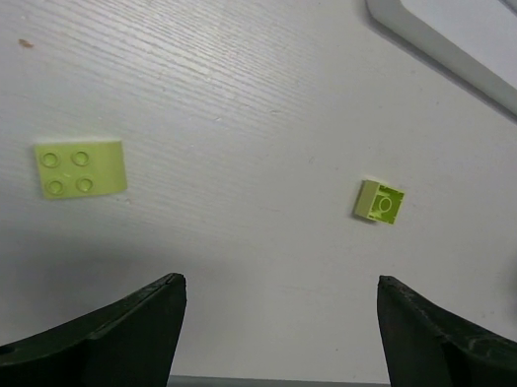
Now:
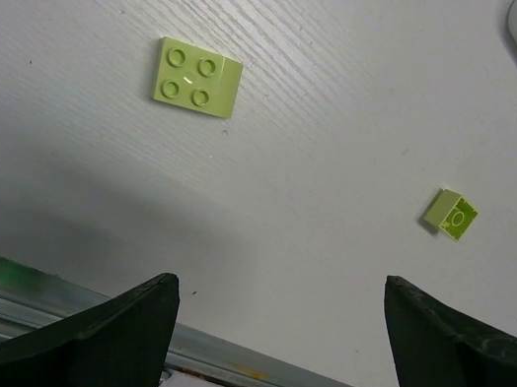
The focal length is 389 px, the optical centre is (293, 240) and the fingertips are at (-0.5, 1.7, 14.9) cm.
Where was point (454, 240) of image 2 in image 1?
[389, 225]
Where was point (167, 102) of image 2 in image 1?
[58, 198]
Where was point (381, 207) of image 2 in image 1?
[307, 215]
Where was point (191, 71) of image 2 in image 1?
[68, 166]
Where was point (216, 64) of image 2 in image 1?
[89, 152]
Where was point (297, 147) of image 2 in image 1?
[203, 189]
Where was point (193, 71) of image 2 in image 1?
[70, 165]
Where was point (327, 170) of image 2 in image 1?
[240, 200]
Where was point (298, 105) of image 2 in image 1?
[190, 154]
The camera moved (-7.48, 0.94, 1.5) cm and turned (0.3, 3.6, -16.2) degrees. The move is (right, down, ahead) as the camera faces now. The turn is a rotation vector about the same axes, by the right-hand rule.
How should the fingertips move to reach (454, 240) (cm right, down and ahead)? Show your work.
In image 1: (389, 225)
Lens distortion: small
Without the rotation = (389, 225) rotated by (-0.3, -3.6, 16.2) degrees = (364, 251)
Parallax in x = 364 − 454 = -90 px
Pixels from centre = 364 − 293 = 71 px
Depth = (focal length × move right − pixels from centre × move ahead) / parallax = (389 × (-7.48) − 71 × 1.5) / (-90) = (-2909.72 − 106.5) / (-90) = -3016.22 / (-90) = 33.5 cm
Right of the camera = (x − centre x) × depth / focal length = (454 − 293) × 33.5 / 389 = 13.9 cm
Down from the camera = (y − centre y) × depth / focal length = (240 − 240) × 33.5 / 389 = 0.0 cm
From the fingertips = (right, down, depth) − fingertips = (13.9, 0.0, 33.5) − (-0.5, 1.7, 14.9) = (14.4, -1.7, 18.6) cm
If I closed now, would that point be between the fingertips? no
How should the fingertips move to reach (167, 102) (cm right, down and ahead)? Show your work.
In image 1: (58, 198)
Lens distortion: small
Without the rotation = (58, 198) rotated by (-0.3, -3.6, 16.2) degrees = (46, 129)
Parallax in x = 46 − 167 = -121 px
Pixels from centre = 46 − 293 = -247 px
Depth = (focal length × move right − pixels from centre × move ahead) / parallax = (389 × (-7.48) − (-247) × 1.5) / (-121) = (-2909.72 − (-370.5)) / (-121) = -2539.22 / (-121) = 21.0 cm
Right of the camera = (x − centre x) × depth / focal length = (167 − 293) × 21.0 / 389 = -6.8 cm
Down from the camera = (y − centre y) × depth / focal length = (102 − 240) × 21.0 / 389 = -7.4 cm
From the fingertips = (right, down, depth) − fingertips = (-6.8, -7.4, 21.0) − (-0.5, 1.7, 14.9) = (-6.3, -9.1, 6.1) cm
If I closed now, would that point be between the fingertips? no
